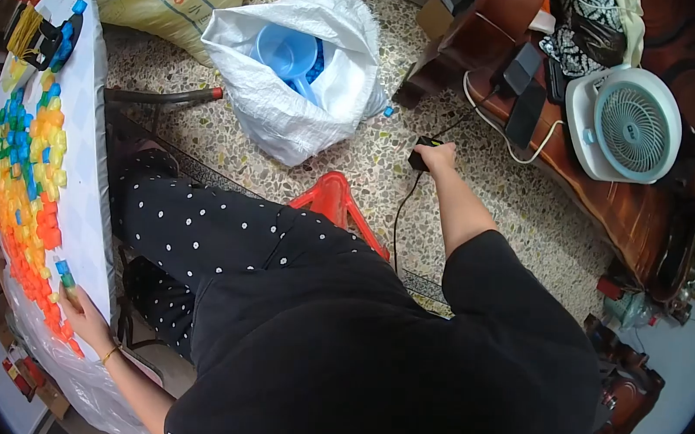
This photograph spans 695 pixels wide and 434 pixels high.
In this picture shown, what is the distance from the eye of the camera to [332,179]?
77.7 cm

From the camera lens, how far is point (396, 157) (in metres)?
0.792

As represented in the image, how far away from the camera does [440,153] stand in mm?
508

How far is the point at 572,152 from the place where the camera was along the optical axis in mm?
448

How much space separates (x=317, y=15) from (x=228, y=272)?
52.2 cm

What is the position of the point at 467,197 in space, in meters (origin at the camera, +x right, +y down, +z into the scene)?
(0.177, -0.027, 0.366)

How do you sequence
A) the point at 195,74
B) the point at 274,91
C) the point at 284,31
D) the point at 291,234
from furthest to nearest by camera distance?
1. the point at 195,74
2. the point at 284,31
3. the point at 274,91
4. the point at 291,234

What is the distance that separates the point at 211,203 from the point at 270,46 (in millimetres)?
518

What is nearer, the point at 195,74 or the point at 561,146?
the point at 561,146

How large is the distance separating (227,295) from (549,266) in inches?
49.46

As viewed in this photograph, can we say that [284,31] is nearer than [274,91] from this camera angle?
No

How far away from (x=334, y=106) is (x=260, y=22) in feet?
0.990

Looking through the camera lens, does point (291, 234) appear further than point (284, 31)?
No

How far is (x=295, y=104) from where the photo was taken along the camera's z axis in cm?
46.3

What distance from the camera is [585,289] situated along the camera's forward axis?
104.4cm

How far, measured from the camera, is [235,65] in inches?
16.18

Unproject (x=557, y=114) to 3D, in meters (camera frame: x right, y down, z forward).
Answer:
(0.473, -0.218, 0.426)

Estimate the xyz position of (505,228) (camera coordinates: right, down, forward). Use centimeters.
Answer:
(58.9, 5.1, 87.1)

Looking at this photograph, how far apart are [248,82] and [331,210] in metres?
0.328

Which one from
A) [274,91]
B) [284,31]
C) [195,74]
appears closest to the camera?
[274,91]

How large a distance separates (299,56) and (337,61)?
13.2cm

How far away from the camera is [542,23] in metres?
0.331

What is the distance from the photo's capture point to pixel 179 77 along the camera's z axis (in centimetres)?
68.7
